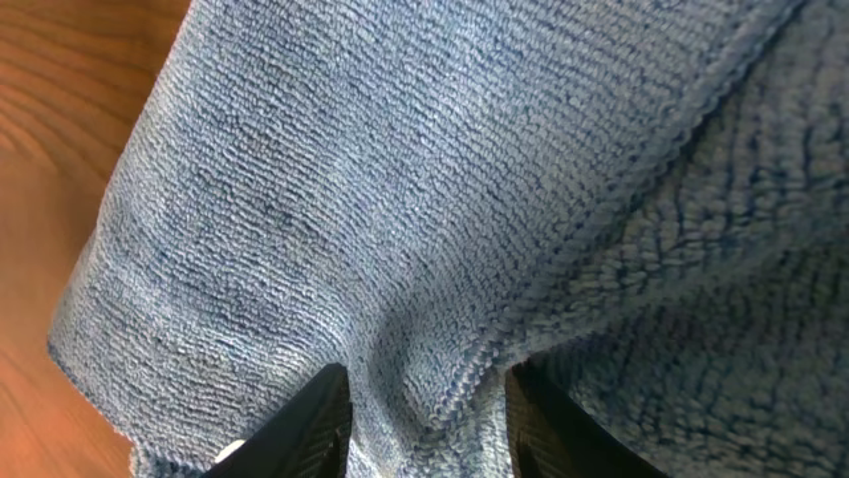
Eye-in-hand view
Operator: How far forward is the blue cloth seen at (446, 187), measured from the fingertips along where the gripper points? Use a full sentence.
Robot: The approach-axis offset between the TCP and the blue cloth seen at (446, 187) is 1.6 cm.
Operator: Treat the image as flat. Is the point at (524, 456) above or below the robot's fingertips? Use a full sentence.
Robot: In the image, the point at (524, 456) is below the robot's fingertips.
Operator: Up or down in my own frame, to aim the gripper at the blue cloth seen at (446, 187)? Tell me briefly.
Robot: Move the gripper up.
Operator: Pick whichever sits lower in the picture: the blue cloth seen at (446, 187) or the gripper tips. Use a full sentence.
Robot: In the picture, the gripper tips appear lower than the blue cloth seen at (446, 187).
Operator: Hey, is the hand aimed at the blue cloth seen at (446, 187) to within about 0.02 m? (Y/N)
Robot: N
